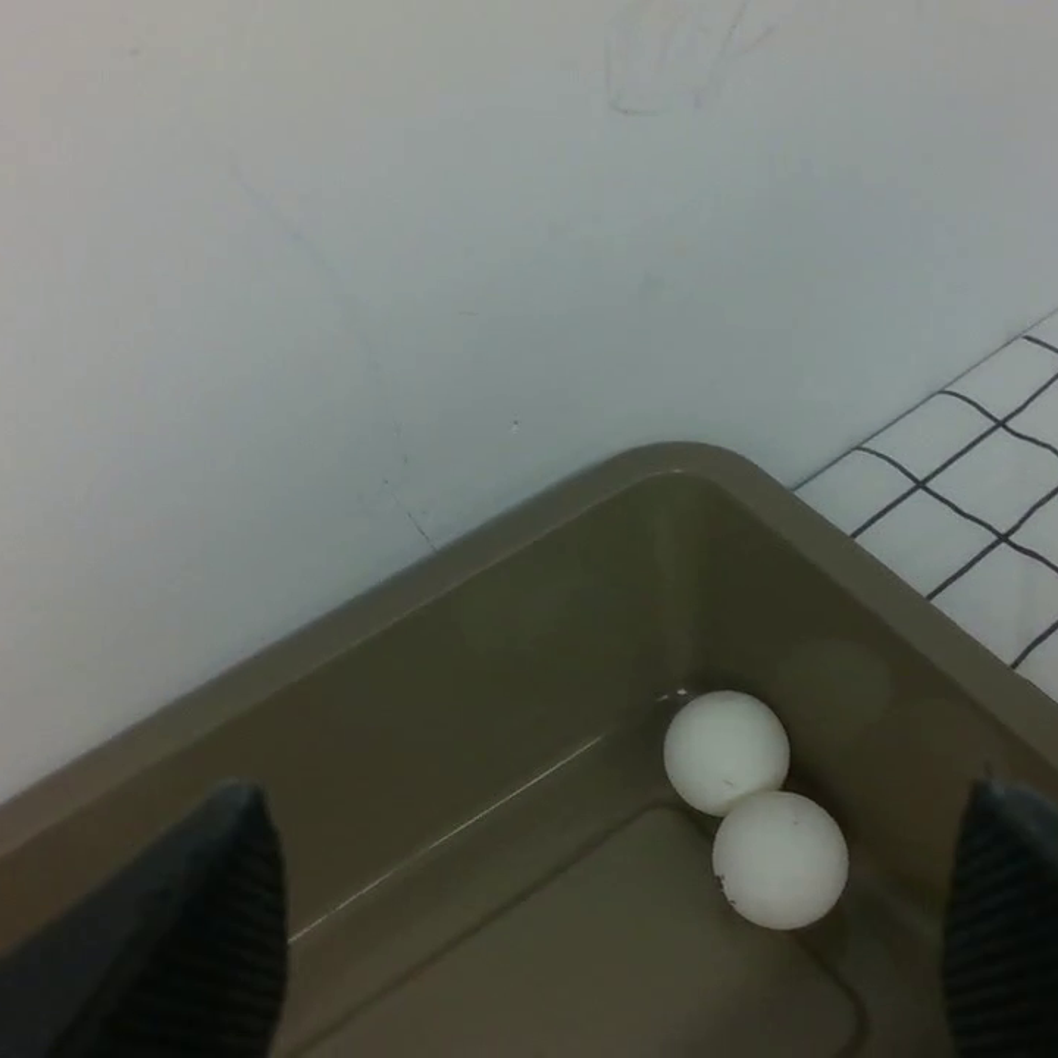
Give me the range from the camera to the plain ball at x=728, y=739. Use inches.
I'd say 16.2 in.

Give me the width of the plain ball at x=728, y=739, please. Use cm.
Close to 3.9 cm.

